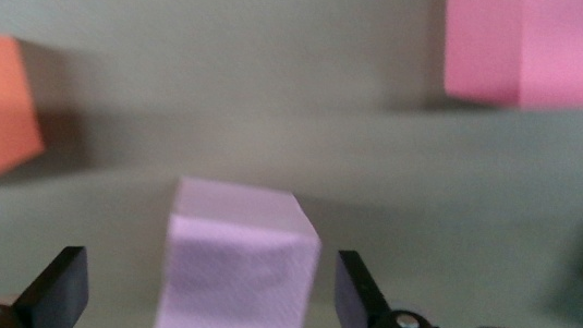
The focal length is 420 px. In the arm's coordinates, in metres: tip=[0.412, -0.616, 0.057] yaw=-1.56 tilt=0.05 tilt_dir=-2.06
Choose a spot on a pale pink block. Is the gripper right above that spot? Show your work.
Pale pink block: at (235, 274)
Spot straight below the gripper: (212, 269)
Gap right in the picture ≈ 0.009 m
Gap up in the picture ≈ -0.002 m
Picture right, in the arm's axes = (cos(yaw), sin(yaw)) = (cos(-1.56), sin(-1.56)) = (0.011, -1.000)
Picture up, in the arm's axes = (-sin(yaw), cos(yaw)) = (1.000, 0.011)
Move = gap right · picture right + gap up · picture up = 0.009 · (0.011, -1.000) + (-0.002) · (1.000, 0.011) = (-0.002, -0.009) m
Target = tip + move = (0.412, -0.616) + (-0.002, -0.009) = (0.410, -0.625) m
Length of the move = √((-0.002)² + (-0.009)²) = 0.009 m
Lined up (within 0.02 m)? 0.009 < 0.02, so yes
